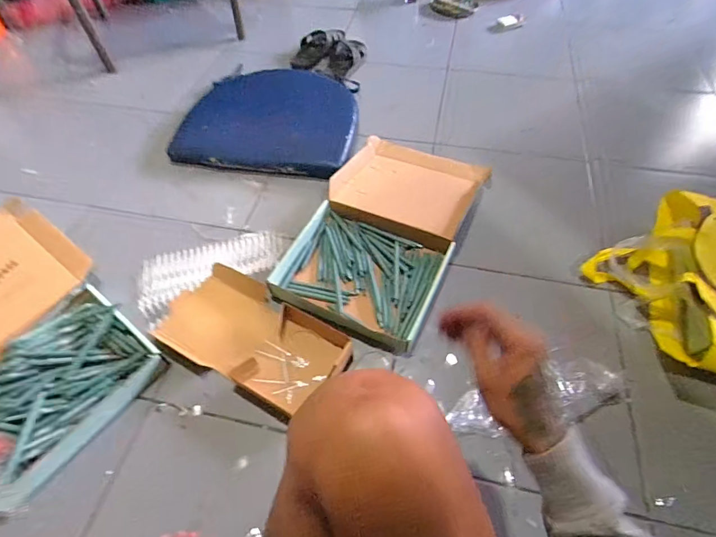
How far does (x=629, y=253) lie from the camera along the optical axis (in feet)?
2.428

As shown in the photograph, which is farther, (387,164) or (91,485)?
(387,164)

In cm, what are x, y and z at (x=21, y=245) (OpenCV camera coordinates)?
(-66.7, -4.5, 77.9)

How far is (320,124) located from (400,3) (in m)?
0.790

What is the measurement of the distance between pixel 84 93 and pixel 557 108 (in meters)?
1.453

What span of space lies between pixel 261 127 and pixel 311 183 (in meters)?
0.246

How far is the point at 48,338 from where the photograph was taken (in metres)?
0.716

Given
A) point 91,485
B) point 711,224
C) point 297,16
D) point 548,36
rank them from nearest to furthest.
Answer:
point 91,485
point 711,224
point 548,36
point 297,16

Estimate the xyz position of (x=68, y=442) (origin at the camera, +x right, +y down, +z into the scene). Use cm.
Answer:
(-46.5, 27.9, 63.1)

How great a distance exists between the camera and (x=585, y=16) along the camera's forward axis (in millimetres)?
1323

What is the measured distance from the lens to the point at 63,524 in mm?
580

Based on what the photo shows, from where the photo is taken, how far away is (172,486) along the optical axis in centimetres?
62.7

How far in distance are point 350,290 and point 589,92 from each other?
3.159 ft

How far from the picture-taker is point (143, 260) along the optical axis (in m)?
0.860

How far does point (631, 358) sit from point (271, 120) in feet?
3.314

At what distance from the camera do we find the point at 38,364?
2.260ft

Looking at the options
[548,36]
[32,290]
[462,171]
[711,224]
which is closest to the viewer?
[711,224]

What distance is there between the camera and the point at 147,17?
144.7 cm

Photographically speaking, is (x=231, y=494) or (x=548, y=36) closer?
(x=231, y=494)

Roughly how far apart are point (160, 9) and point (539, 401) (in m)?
1.812

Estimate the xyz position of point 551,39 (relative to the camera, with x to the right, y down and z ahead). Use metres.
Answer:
(0.624, -0.740, 1.271)

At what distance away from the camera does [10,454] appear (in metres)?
0.611

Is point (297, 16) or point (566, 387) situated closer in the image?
point (566, 387)
